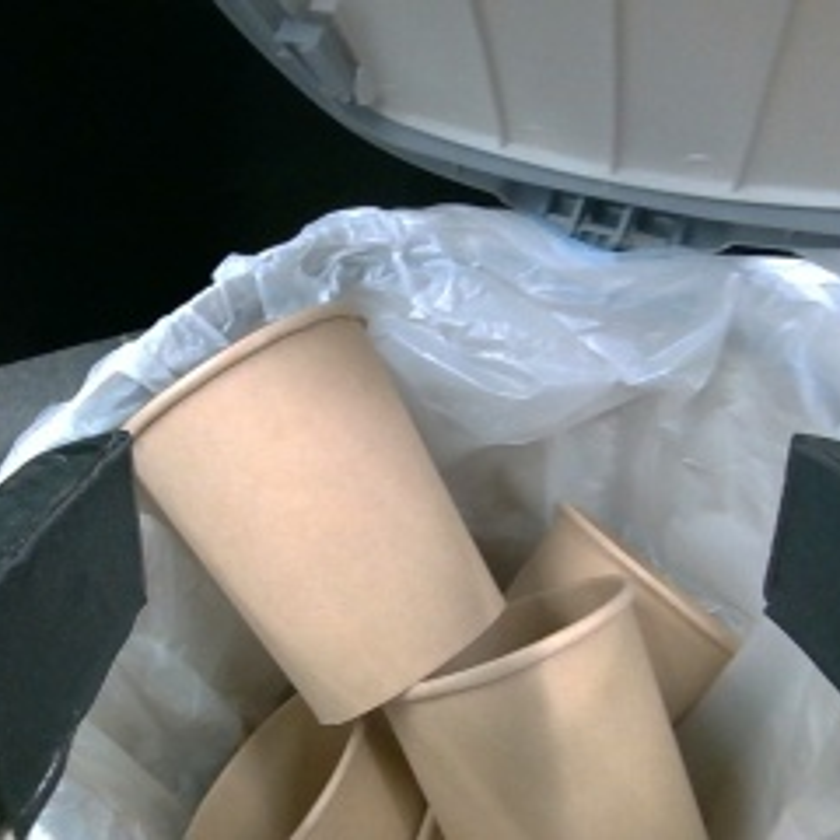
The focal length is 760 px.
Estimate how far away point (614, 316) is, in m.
0.218
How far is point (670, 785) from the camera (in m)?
0.166
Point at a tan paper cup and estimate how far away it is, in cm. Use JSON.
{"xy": [533, 729], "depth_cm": 15.5}
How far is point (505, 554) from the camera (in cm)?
27.7
